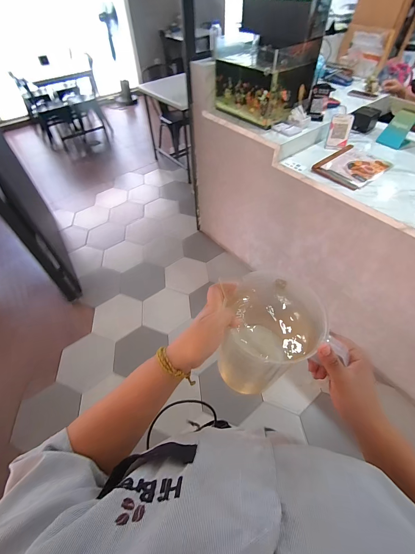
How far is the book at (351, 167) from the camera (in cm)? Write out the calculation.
Edge pixels: (311, 170), (392, 165)
Actual span: about 37.6 cm
Span in pixels = sqrt((392 - 311)^2 + (170 - 165)^2) = 81 px
Focal length: about 250 px
Depth = focal length * actual span / span in pixels = 250 * 37.6 / 81 = 116.0 cm
